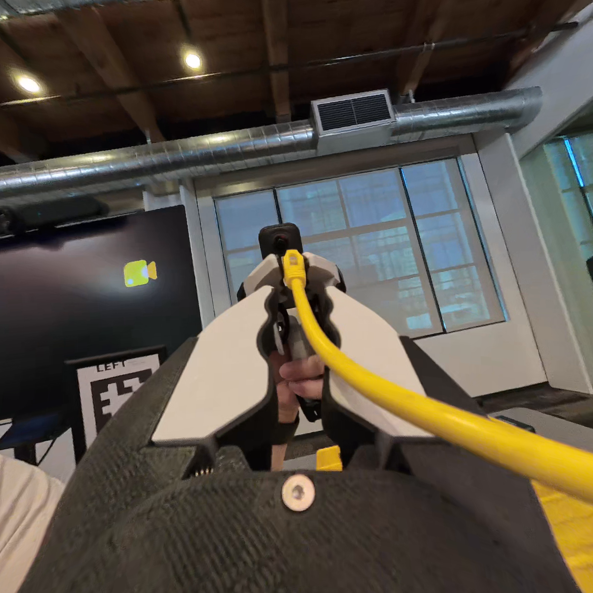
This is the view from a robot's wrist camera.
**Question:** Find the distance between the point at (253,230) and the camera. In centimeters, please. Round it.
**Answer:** I'd say 317 cm.

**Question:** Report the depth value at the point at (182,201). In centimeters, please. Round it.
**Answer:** It's 273 cm away.

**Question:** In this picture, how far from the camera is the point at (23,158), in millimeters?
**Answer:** Somewhere near 2601 mm.

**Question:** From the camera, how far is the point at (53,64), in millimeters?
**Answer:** 2173 mm from the camera.

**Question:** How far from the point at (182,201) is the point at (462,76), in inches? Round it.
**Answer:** Just about 128 in.

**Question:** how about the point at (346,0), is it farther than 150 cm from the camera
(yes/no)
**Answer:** yes

